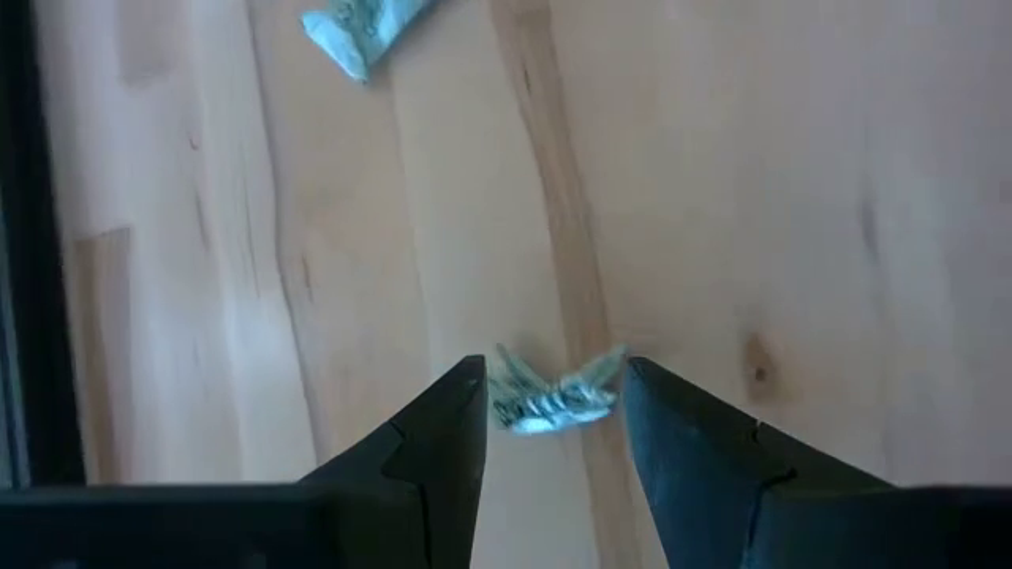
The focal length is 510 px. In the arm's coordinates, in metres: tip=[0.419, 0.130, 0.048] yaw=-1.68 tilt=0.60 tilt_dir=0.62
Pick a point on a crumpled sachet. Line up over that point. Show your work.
Crumpled sachet: pixel (551, 394)
Spot straight below the gripper: (588, 371)
Offset right in the picture: about -0.009 m
Offset up in the picture: about -0.006 m
Picture right, in the arm's axes = (cos(yaw), sin(yaw)) = (cos(-1.68), sin(-1.68)) = (-0.109, -0.994)
Picture up, in the arm's axes = (-sin(yaw), cos(yaw)) = (0.994, -0.109)
Move = offset right * picture right + offset up * picture up = -0.009 * (-0.109, -0.994) + (-0.006) * (0.994, -0.109) = (-0.005, 0.010) m
Target = tip + move = (0.419, 0.130) + (-0.005, 0.010) = (0.414, 0.140) m
Length of the move = sqrt((-0.005)^2 + 0.010^2) = 0.011 m
Lined up before the move (within 0.02 m)? 0.011 < 0.02, so yes
